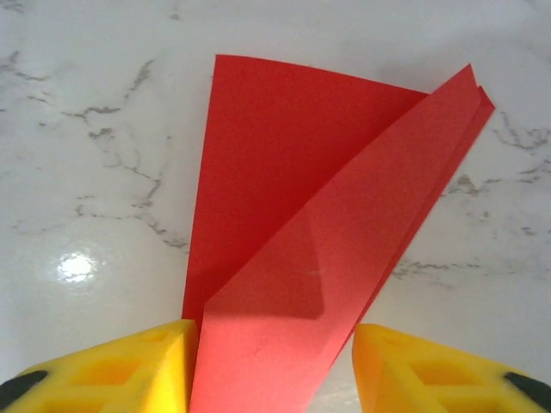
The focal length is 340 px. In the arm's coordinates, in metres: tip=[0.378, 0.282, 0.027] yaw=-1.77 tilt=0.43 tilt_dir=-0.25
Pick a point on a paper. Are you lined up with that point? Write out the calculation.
Paper: pixel (325, 167)
Where the gripper would land: (277, 335)
Error right in the image ≈ 0.015 m
Error up in the image ≈ 0.049 m
Image right, in the arm's axes = (cos(yaw), sin(yaw)) = (cos(-1.77), sin(-1.77)) = (-0.198, -0.980)
Image up, in the arm's axes = (-sin(yaw), cos(yaw)) = (0.980, -0.198)
Move = error right * image right + error up * image up = 0.015 * (-0.198, -0.980) + 0.049 * (0.980, -0.198) = (0.045, -0.024) m
New position = tip + move = (0.378, 0.282) + (0.045, -0.024) = (0.423, 0.258) m
Length of the move = sqrt(0.045^2 + (-0.024)^2) = 0.051 m
Lined up (within 0.02 m)? 0.051 >= 0.02, so no
